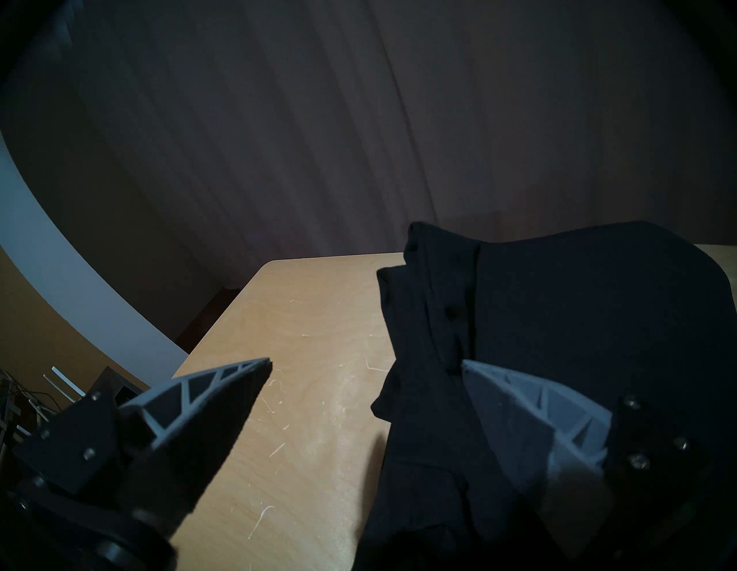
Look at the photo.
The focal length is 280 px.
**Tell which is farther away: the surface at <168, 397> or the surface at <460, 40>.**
the surface at <460, 40>

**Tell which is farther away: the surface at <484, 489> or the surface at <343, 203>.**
the surface at <343, 203>

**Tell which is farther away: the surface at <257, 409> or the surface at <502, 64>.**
the surface at <502, 64>

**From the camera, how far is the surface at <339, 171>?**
91.6cm

